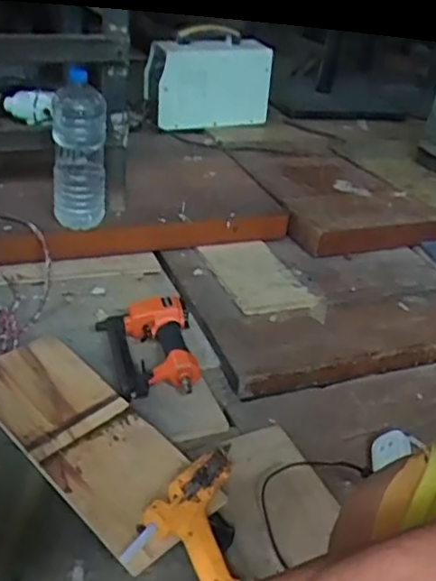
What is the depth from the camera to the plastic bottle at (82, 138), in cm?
130.3
